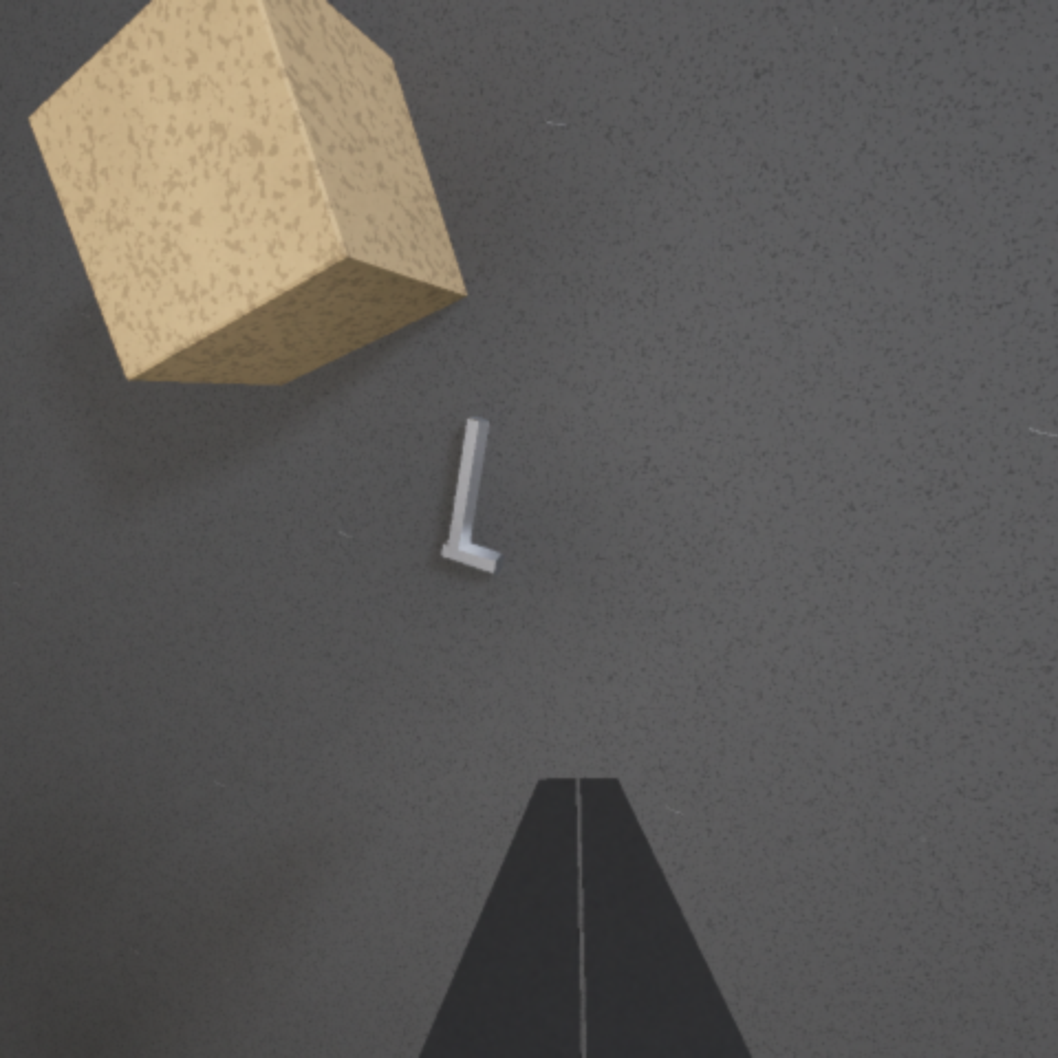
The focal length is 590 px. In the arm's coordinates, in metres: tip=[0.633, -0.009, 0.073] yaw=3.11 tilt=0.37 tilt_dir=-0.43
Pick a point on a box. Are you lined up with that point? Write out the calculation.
Box: pixel (245, 190)
Spot straight below the gripper: (666, 627)
Gap right in the picture ≈ -0.098 m
Gap up in the picture ≈ 0.131 m
Picture right, in the arm's axes = (cos(yaw), sin(yaw)) = (cos(3.11), sin(3.11)) = (-1.000, 0.032)
Picture up, in the arm's axes = (-sin(yaw), cos(yaw)) = (-0.032, -1.000)
Move = gap right × picture right + gap up × picture up = -0.098 × (-1.000, 0.032) + 0.131 × (-0.032, -1.000) = (0.094, -0.134) m
Target = tip + move = (0.633, -0.009) + (0.094, -0.134) = (0.727, -0.143) m
Length of the move = √(0.094² + (-0.134)²) = 0.164 m
Lined up (within 0.02 m)? 0.164 ≥ 0.02, so no
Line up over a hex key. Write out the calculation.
Hex key: pixel (466, 503)
Spot straight below the gripper: (666, 627)
Gap right in the picture ≈ -0.070 m
Gap up in the picture ≈ 0.042 m
Picture right, in the arm's axes = (cos(yaw), sin(yaw)) = (cos(3.11), sin(3.11)) = (-1.000, 0.032)
Picture up, in the arm's axes = (-sin(yaw), cos(yaw)) = (-0.032, -1.000)
Move = gap right × picture right + gap up × picture up = -0.070 × (-1.000, 0.032) + 0.042 × (-0.032, -1.000) = (0.069, -0.044) m
Target = tip + move = (0.633, -0.009) + (0.069, -0.044) = (0.702, -0.053) m
Length of the move = √(0.069² + (-0.044)²) = 0.082 m
Already lined up (within 0.02 m)? 0.082 ≥ 0.02, so no
